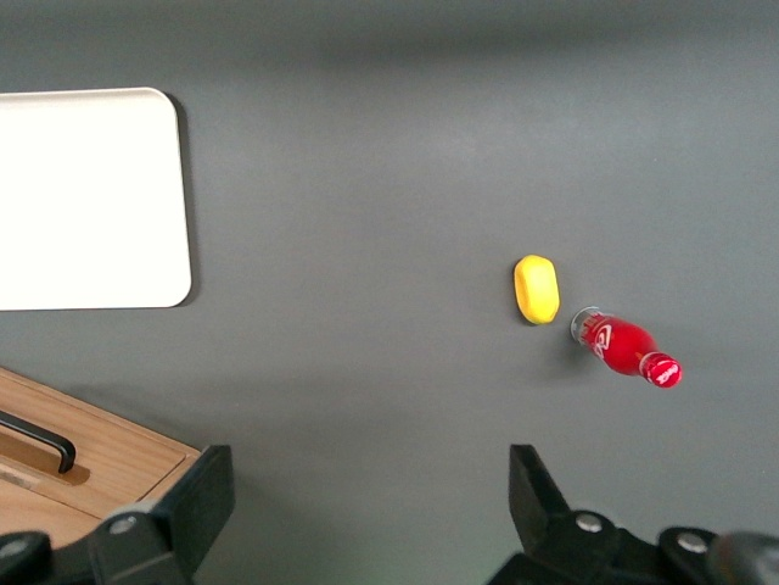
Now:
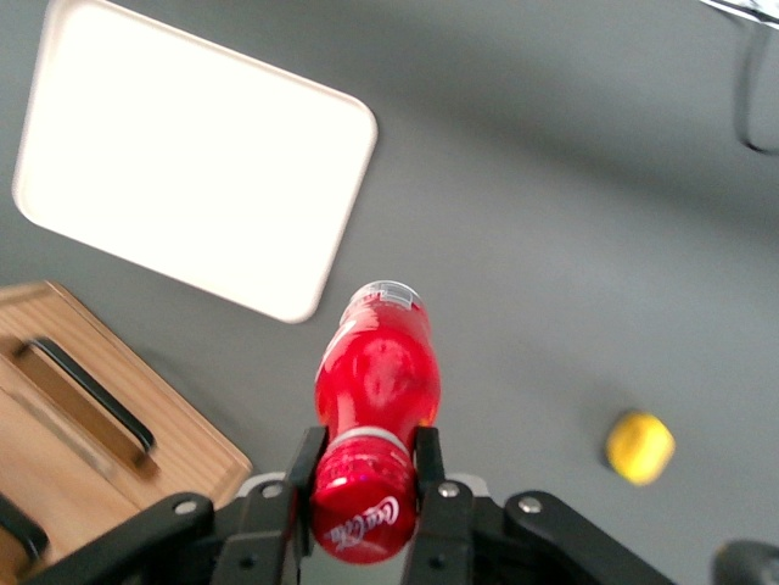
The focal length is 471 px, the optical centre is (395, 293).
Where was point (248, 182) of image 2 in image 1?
[97, 203]
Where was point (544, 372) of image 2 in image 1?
[413, 258]
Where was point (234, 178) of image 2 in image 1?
[84, 206]
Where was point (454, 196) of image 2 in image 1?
[266, 140]
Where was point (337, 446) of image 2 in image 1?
moved
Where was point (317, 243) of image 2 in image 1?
[172, 230]
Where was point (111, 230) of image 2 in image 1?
[5, 294]
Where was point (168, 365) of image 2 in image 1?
[96, 391]
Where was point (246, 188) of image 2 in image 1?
[97, 209]
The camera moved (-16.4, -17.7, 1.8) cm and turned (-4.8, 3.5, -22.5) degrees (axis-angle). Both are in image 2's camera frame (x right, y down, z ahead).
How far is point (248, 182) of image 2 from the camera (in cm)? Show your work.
Match in image 1: (97, 203)
Lens distortion: small
Without the rotation = (97, 203) rotated by (4.8, -3.5, 22.5) degrees = (116, 36)
Disparity in y = 36 - 182 = -146 px
Pixels from centre = 36 - 293 = -257 px
Depth = (focal length * move down - pixels from centre * move ahead) / disparity = (471 * (-17.7) - (-257) * 1.8) / (-146) = (-8336.7 - (-462.6)) / (-146) = -7874.1 / (-146) = 53.9 cm
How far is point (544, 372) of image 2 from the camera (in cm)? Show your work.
Match in image 1: (413, 258)
Lens distortion: small
Without the rotation = (413, 258) rotated by (4.8, -3.5, 22.5) degrees = (405, 223)
Disparity in y = 223 - 372 = -149 px
Pixels from centre = 223 - 293 = -70 px
Depth = (focal length * move down - pixels from centre * move ahead) / disparity = (471 * (-17.7) - (-70) * 1.8) / (-149) = (-8336.7 - (-126)) / (-149) = -8210.7 / (-149) = 55.1 cm
